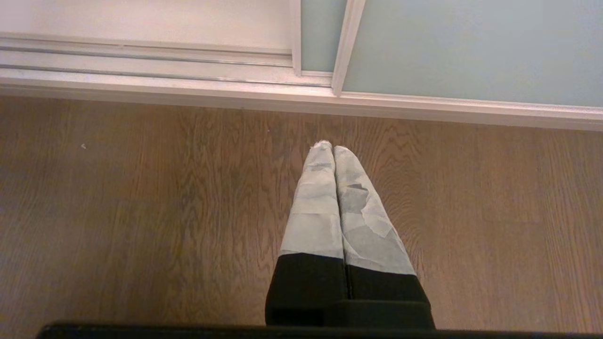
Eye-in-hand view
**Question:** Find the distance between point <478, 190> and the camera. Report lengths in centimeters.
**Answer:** The camera is 68.6 cm from point <478, 190>.

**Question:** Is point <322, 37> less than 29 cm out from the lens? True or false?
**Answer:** false

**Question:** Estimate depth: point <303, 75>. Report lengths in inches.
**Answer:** It's about 25.1 in away.

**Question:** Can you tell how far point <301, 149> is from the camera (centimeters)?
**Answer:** That's 68.6 cm.

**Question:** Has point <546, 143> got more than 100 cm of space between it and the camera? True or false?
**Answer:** false

